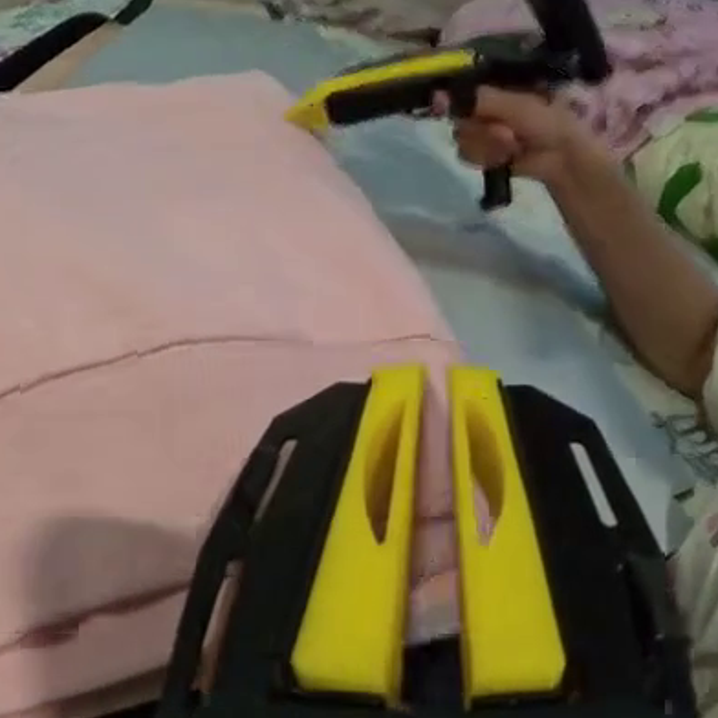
<question>What distance separates point 656,343 from the camera? A rough figure will do.</question>
<answer>42cm</answer>
<question>Is point 715,207 farther from the camera than point 638,97?</question>
<answer>no</answer>
<question>In this picture, how far from the camera is point 579,30? A rough figure will do.</question>
<answer>27cm</answer>
<question>Could you estimate how far point 647,83 is from the camera? A rough figure will do.</question>
<answer>89cm</answer>
<question>Calculate the distance from point 579,30 to point 715,207. A rough figure will do.</question>
<answer>69cm</answer>
<question>What's the range from the camera to point 326,26? A rough figure will do.</question>
<answer>154cm</answer>
<question>What's the depth to point 17,52? A rough figure will do.</question>
<answer>65cm</answer>
